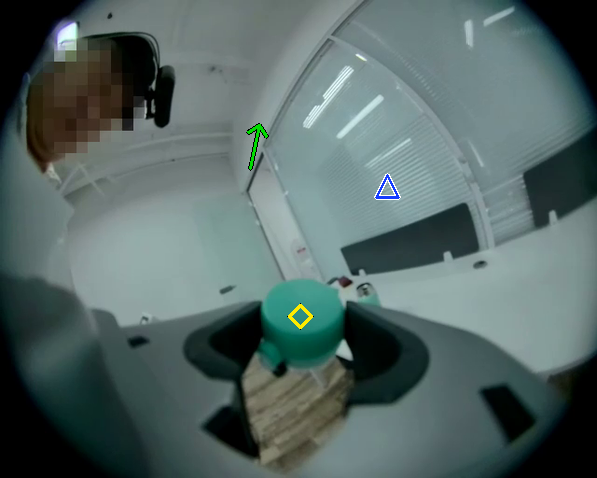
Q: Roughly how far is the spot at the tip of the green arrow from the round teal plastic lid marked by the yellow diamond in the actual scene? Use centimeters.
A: 197.0 cm.
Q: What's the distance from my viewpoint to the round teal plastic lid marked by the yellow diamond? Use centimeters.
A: 7.6 cm.
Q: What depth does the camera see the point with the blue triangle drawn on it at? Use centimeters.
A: 67.9 cm.
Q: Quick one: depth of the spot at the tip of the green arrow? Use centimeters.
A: 140.3 cm.
